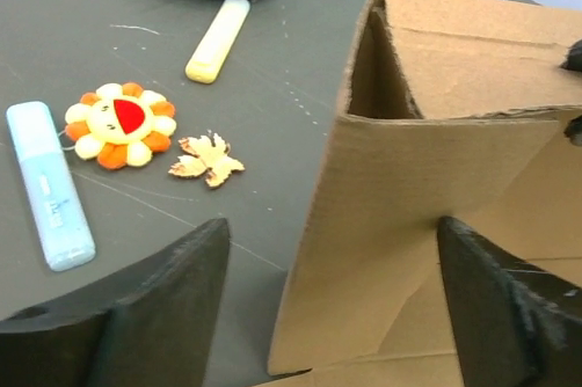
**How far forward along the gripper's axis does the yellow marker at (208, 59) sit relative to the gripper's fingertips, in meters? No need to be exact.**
Still 0.21 meters.

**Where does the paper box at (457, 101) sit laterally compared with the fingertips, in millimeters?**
Roughly 32 millimeters right for the paper box at (457, 101).

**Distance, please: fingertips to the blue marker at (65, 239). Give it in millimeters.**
167 millimeters, roughly.

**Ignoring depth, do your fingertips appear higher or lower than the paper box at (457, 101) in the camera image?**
In the camera image, the fingertips appear lower than the paper box at (457, 101).

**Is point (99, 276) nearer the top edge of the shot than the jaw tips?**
No.

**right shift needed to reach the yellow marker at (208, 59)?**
No

